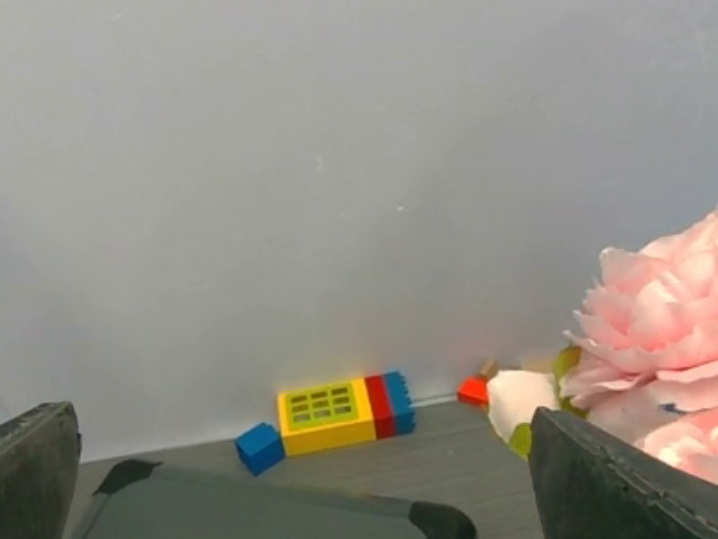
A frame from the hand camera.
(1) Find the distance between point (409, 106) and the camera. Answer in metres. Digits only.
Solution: 0.680
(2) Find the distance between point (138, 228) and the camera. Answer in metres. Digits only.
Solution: 0.703
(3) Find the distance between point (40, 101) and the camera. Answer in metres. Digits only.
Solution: 0.628
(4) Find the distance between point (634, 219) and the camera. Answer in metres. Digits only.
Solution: 0.778
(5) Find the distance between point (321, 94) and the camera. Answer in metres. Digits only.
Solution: 0.662
